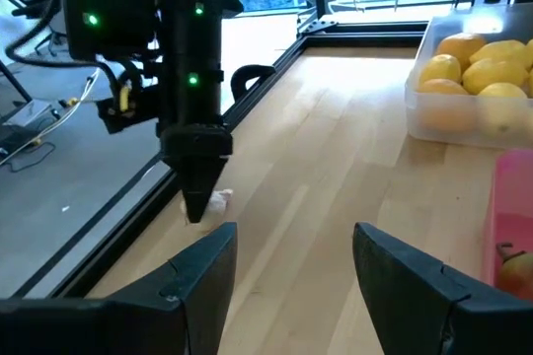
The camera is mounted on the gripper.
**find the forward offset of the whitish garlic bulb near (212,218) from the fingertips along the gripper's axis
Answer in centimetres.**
Approx. 22.8 centimeters.

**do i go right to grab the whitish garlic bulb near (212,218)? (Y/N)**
N

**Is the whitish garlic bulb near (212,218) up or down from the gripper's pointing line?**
Down.

